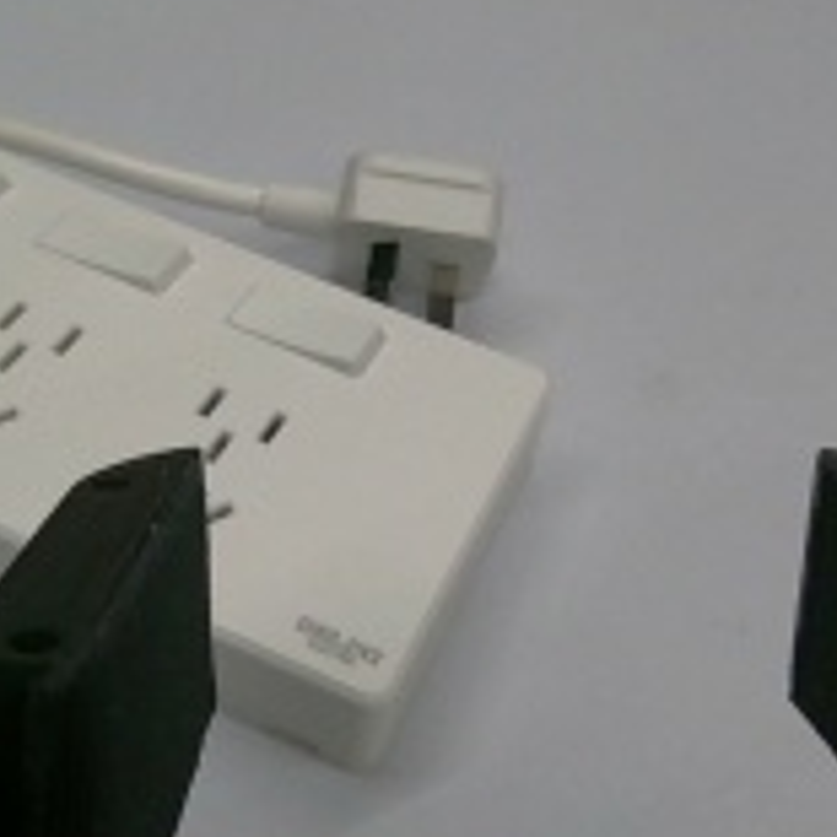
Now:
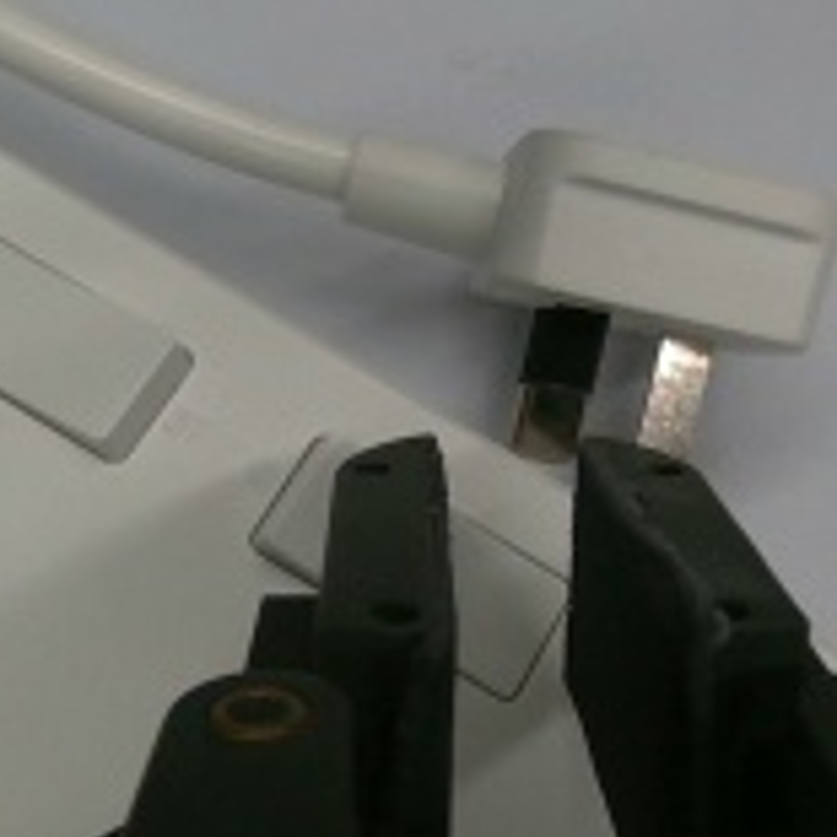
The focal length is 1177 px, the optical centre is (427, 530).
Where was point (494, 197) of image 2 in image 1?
[334, 200]
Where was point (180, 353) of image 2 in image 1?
[186, 253]
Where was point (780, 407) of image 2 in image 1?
[509, 317]
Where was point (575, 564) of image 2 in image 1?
[383, 316]
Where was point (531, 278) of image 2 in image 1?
[356, 217]
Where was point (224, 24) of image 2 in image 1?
[194, 173]
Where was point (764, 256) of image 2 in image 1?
[463, 199]
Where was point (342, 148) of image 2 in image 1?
[260, 189]
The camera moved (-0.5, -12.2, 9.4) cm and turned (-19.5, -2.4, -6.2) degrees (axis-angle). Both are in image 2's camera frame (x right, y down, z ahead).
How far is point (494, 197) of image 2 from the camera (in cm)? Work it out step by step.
In image 1: (334, 200)
Lens distortion: small
Corrected for the turn = (334, 200) rotated by (19.5, 2.4, 6.2) degrees = (439, -305)
Parallax in y = -305 − 197 = -502 px
Pixels from centre = -305 − 530 = -835 px
Depth = (focal length × move down − pixels from centre × move ahead) ÷ parallax = (1177 × (-12.2) − (-835) × 9.4) ÷ (-502) = (-14359.4 − (-7849)) ÷ (-502) = -6510.4 ÷ (-502) = 13.0 cm
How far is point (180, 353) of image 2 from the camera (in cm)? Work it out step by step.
In image 1: (186, 253)
Lens distortion: small
Corrected for the turn = (186, 253) rotated by (19.5, 2.4, 6.2) degrees = (263, -249)
Parallax in y = -249 − 353 = -602 px
Pixels from centre = -249 − 530 = -779 px
Depth = (focal length × move down − pixels from centre × move ahead) ÷ parallax = (1177 × (-12.2) − (-779) × 9.4) ÷ (-602) = (-14359.4 − (-7322.6)) ÷ (-602) = -7036.8 ÷ (-602) = 11.7 cm
